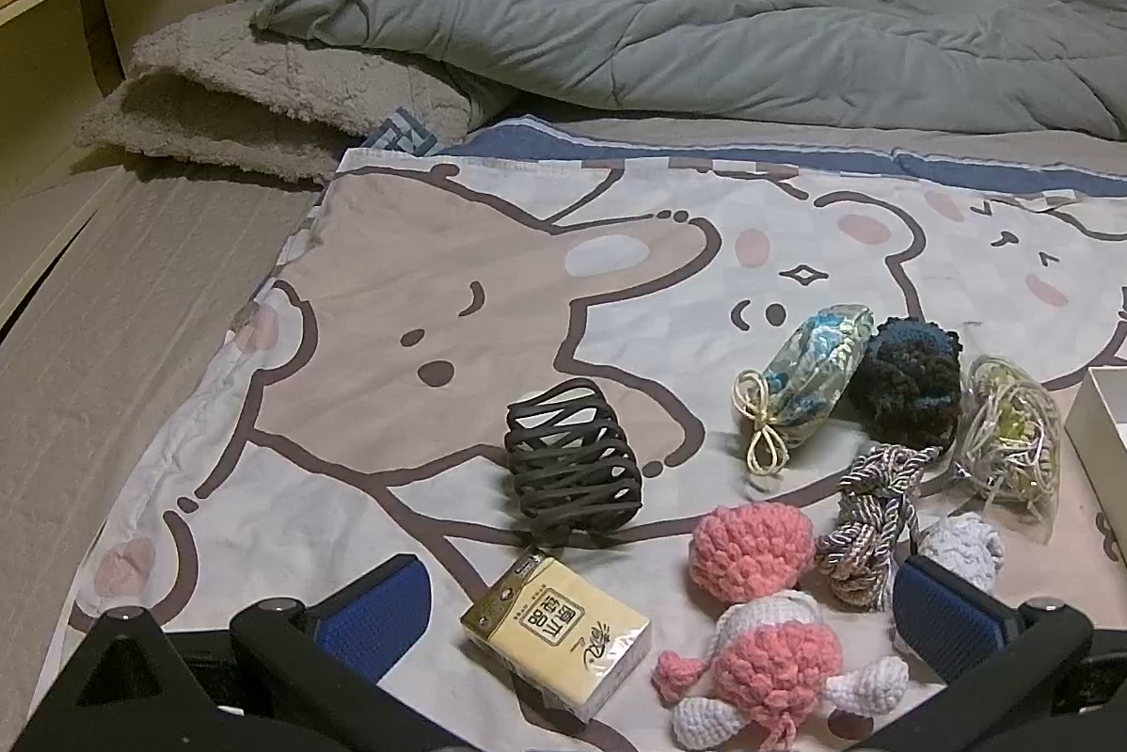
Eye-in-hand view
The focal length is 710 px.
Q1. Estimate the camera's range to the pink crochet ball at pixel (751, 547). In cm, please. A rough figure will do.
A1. roughly 32 cm

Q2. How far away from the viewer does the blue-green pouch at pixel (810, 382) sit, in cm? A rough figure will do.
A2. roughly 37 cm

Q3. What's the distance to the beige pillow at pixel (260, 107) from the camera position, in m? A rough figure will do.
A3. roughly 0.63 m

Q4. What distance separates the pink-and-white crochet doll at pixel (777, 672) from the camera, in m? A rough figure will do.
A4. roughly 0.27 m

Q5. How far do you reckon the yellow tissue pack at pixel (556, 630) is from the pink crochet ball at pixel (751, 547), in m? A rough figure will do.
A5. roughly 0.10 m

